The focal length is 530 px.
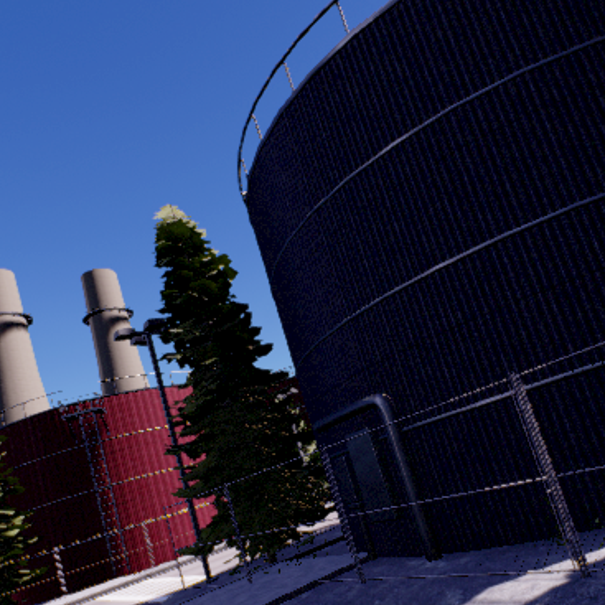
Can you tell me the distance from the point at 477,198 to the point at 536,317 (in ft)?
9.31

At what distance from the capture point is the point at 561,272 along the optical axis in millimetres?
10223

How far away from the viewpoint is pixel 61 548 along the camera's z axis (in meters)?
34.5

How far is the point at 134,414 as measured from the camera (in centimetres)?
3800

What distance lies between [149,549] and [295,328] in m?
25.0

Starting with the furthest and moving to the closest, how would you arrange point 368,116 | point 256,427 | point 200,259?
point 200,259 > point 256,427 > point 368,116

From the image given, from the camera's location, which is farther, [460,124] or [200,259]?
[200,259]

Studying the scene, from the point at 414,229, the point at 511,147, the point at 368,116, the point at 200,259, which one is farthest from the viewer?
the point at 200,259

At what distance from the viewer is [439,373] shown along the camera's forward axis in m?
11.4

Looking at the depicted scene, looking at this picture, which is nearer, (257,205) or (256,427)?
(257,205)

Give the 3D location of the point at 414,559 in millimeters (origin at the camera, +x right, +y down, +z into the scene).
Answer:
(2631, 6025, 11472)

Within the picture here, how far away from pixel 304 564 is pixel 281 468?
413 cm

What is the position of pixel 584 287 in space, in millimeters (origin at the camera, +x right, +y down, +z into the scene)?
(5522, -278, 9988)

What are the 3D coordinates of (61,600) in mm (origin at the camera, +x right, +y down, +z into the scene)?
(-13423, 16748, 28760)

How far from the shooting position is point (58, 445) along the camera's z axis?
36.5 metres

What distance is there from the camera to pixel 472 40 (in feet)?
39.2

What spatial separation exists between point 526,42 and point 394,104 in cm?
296

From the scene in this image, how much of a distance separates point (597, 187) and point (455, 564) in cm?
804

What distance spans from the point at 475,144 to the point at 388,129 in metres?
2.16

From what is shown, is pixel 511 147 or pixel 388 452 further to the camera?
pixel 388 452

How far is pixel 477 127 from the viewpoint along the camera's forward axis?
11541 mm

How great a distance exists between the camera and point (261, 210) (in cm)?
1741

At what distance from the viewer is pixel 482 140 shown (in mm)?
11435
